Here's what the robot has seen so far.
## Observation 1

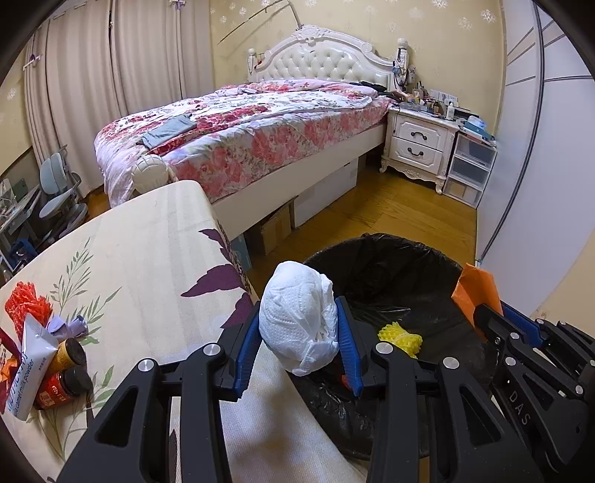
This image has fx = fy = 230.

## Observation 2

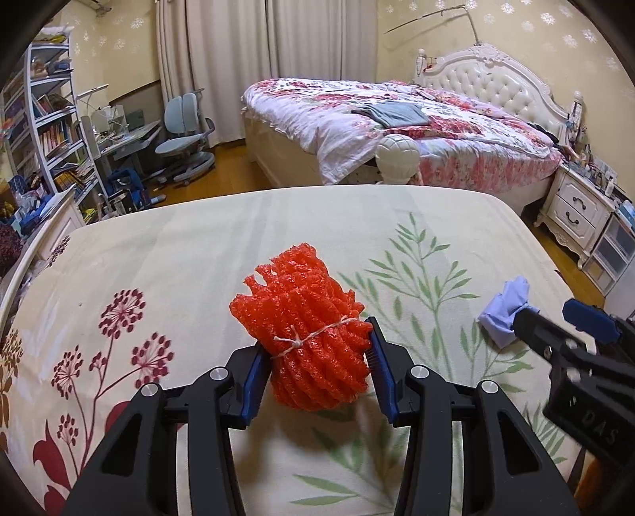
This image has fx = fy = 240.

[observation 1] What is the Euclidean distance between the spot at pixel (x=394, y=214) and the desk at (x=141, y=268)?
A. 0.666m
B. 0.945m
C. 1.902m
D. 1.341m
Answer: D
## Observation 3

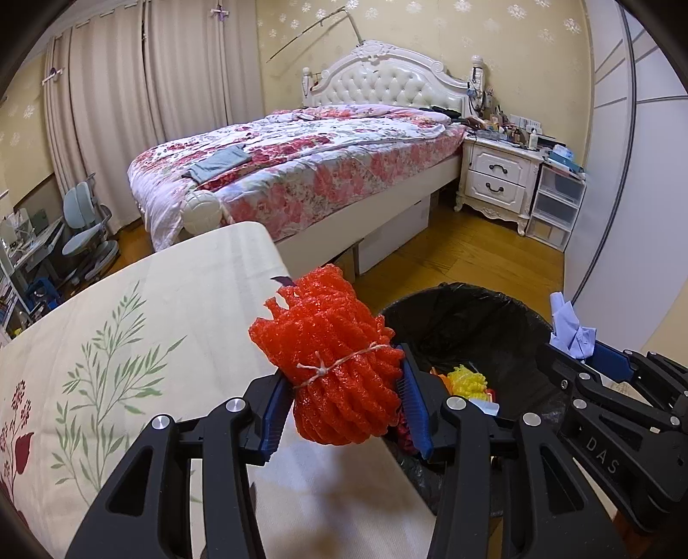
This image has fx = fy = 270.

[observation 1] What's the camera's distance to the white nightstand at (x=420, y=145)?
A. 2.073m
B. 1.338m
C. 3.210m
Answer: B
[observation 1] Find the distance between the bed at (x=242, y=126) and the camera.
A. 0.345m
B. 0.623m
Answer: B
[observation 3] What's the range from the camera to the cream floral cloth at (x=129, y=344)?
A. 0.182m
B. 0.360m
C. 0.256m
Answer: A
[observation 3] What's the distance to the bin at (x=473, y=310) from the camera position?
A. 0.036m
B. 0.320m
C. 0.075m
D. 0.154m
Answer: B
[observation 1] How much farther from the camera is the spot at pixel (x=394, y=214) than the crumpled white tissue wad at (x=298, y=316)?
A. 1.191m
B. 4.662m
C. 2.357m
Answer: A
